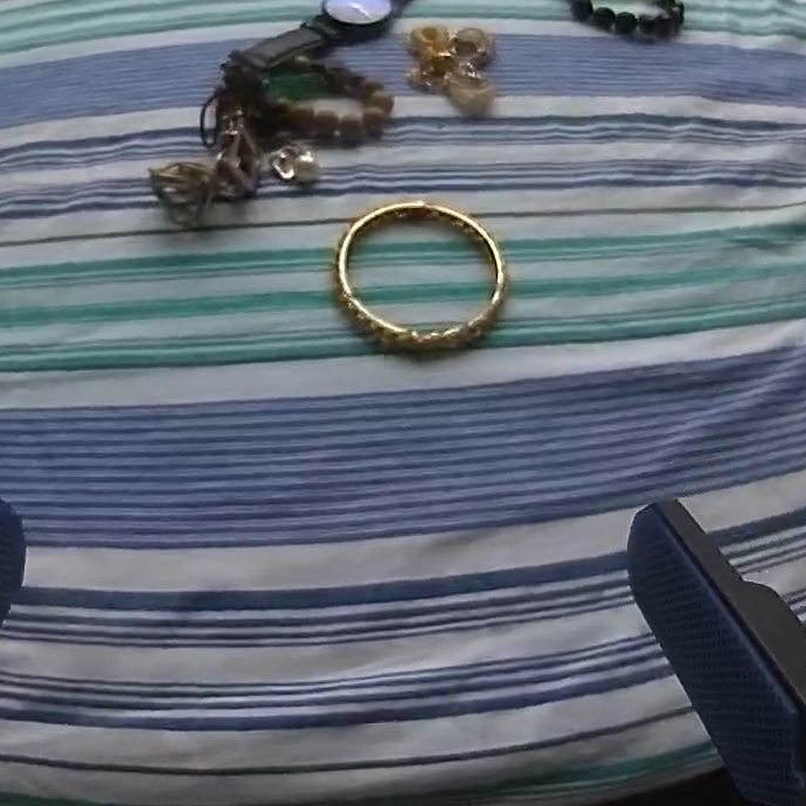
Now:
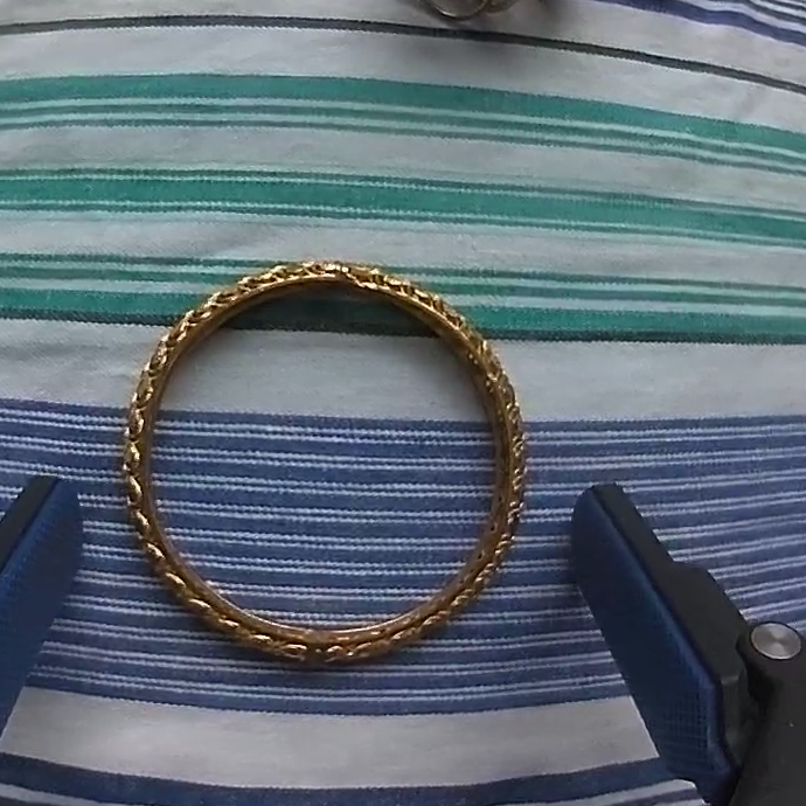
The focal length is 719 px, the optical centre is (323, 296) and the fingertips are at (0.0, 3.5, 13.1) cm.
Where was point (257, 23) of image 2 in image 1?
[92, 237]
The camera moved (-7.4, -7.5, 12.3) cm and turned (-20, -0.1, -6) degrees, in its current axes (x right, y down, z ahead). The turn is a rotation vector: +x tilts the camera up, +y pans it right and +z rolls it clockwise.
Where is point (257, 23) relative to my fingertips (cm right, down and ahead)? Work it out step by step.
In image 1: (92, 237)
Lens distortion: too large to triangulate
Estimated depth ≈ 13.7 cm
Right of the camera ≈ -1.3 cm
Down from the camera ≈ -5.5 cm
Offset = (right, down, depth) − fingertips = (-1.3, -5.5, 13.7) − (0.0, 3.5, 13.1) = (-1.3, -9.0, 0.6) cm
Between the fingers? no
